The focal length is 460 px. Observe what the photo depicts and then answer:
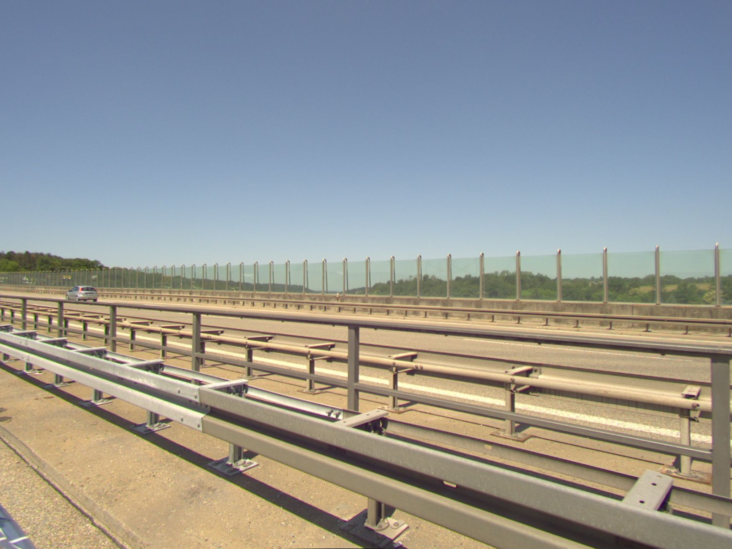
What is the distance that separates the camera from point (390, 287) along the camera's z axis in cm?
2883

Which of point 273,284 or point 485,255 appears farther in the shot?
point 273,284

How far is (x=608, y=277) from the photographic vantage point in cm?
2129

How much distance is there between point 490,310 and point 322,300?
13.0m

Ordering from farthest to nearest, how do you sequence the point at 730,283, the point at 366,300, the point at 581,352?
the point at 366,300
the point at 730,283
the point at 581,352

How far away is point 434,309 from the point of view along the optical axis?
25399 millimetres

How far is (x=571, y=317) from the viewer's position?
21.0m

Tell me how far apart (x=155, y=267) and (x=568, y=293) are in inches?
1659

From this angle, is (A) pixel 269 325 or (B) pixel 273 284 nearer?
(A) pixel 269 325

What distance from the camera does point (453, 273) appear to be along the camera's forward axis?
86.5ft

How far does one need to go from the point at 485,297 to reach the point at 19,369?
2163 centimetres

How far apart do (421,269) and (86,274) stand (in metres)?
54.0

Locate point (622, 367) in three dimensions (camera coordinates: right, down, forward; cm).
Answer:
(536, 188, 984)

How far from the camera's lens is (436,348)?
12.3 m

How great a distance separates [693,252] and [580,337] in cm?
667

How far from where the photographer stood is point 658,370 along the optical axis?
371 inches

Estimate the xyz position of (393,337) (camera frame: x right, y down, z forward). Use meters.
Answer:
(0.88, 2.01, 14.93)

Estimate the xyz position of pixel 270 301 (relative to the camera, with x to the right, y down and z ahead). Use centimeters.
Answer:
(-726, 198, 3421)

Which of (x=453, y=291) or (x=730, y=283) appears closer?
(x=730, y=283)

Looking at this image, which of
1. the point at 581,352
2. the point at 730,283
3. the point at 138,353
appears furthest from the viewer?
the point at 730,283

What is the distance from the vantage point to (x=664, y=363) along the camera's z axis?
35.9 feet

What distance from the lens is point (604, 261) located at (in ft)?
70.7

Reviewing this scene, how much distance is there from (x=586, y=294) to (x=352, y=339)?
526 inches
